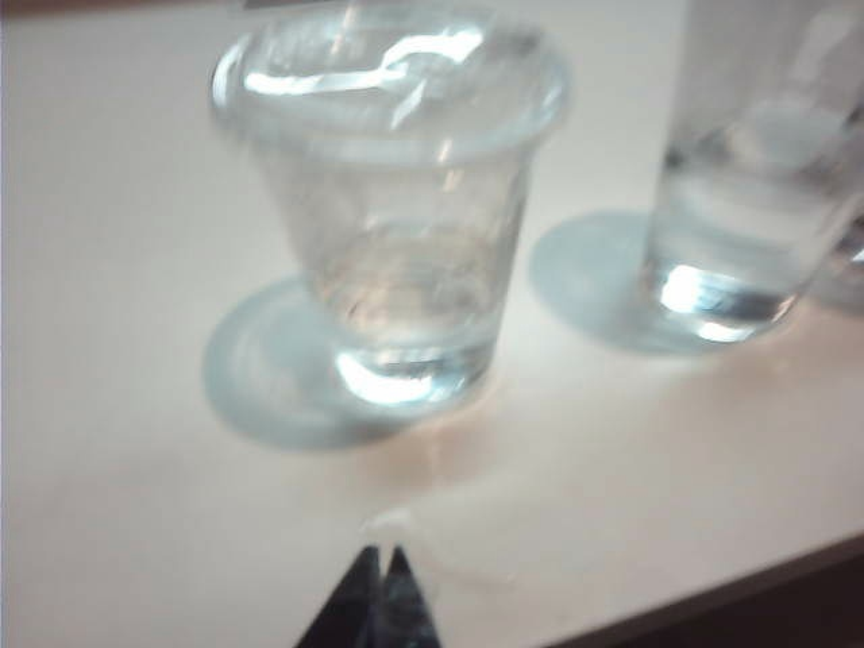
Work out how far the gripper fingertips are from the cup at (394, 120). Measure in cm. Just the number.

11.1

